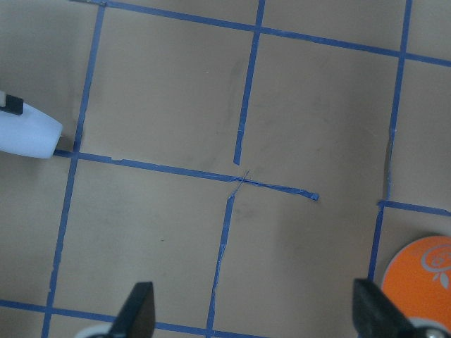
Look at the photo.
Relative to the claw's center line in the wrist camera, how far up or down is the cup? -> 7.3 cm up in the tool frame.
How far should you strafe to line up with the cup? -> About 27.8 cm to the left, I think.
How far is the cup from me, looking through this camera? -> I'd say 43.9 cm.
